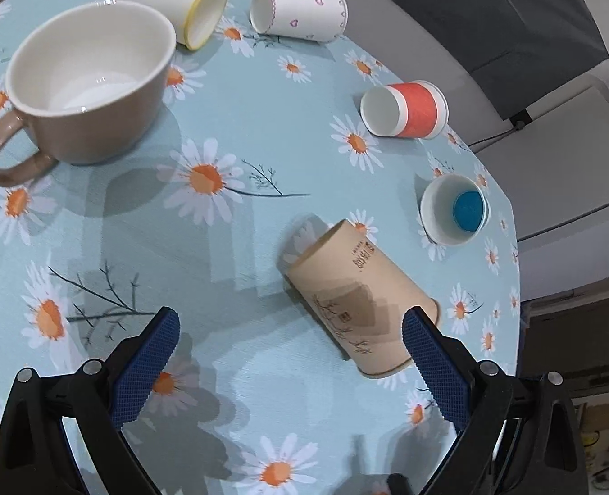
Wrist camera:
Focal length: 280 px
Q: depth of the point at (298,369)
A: approximately 17.3 cm
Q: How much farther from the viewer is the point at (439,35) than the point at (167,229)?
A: approximately 45.5 cm
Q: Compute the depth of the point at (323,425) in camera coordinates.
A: approximately 17.2 cm
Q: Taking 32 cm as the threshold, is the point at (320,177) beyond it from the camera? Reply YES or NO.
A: NO
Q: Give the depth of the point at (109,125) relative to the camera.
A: approximately 9.7 cm
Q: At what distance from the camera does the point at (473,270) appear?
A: approximately 32.8 cm
